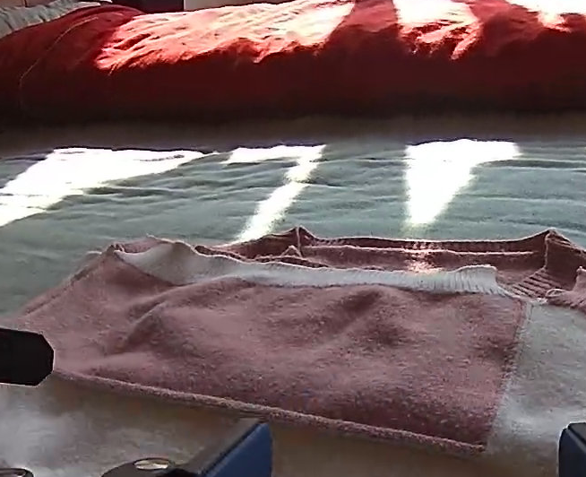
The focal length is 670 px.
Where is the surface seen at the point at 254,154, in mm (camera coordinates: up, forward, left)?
(101, 810, 49)

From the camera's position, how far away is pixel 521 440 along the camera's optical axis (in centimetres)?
24.5

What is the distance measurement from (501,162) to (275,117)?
1.383 ft

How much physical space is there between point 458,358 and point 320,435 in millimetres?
76

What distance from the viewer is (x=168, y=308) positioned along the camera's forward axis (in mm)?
392

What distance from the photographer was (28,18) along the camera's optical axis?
157.0 centimetres

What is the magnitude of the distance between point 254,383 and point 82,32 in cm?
117.9

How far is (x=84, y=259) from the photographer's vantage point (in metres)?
0.555

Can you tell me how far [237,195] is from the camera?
665mm

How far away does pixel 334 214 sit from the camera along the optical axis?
56.8 centimetres

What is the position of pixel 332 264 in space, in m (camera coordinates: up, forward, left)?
(-0.018, 0.458, -0.027)

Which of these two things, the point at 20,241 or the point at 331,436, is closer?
the point at 331,436

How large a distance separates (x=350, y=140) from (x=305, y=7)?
532 mm

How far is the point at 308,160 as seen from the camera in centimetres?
74.6

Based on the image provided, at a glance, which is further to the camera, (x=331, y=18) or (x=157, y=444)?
(x=331, y=18)

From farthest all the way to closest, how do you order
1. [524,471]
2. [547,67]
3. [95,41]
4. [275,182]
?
[95,41]
[547,67]
[275,182]
[524,471]

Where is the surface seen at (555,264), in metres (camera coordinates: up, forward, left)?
(-0.016, 0.393, -0.162)

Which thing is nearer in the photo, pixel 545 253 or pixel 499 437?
pixel 499 437

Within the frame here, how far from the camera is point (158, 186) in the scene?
74.2 centimetres

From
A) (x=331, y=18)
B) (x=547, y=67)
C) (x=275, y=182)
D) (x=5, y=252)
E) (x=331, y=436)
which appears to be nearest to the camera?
(x=331, y=436)

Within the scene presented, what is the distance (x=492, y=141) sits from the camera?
2.377 feet

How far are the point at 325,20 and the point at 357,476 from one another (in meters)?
0.938

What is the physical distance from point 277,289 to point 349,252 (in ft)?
0.261
